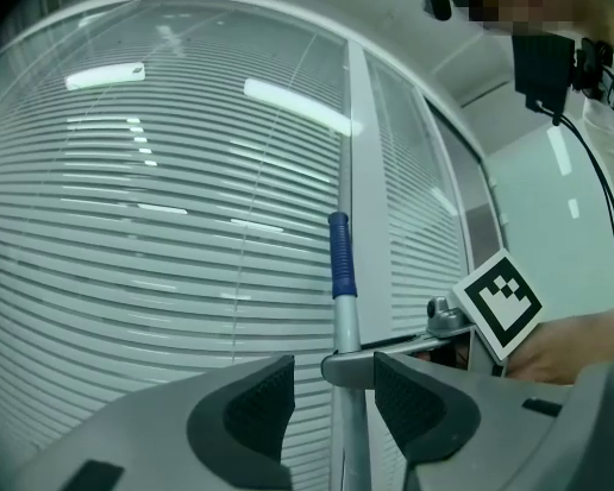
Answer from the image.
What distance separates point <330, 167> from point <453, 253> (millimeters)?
468 millimeters
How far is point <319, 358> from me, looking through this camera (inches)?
9.9 inches
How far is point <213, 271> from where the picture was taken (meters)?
0.240 meters
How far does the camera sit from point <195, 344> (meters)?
0.203 meters
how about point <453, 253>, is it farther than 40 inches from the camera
Nope
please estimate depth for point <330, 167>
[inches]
14.6 inches
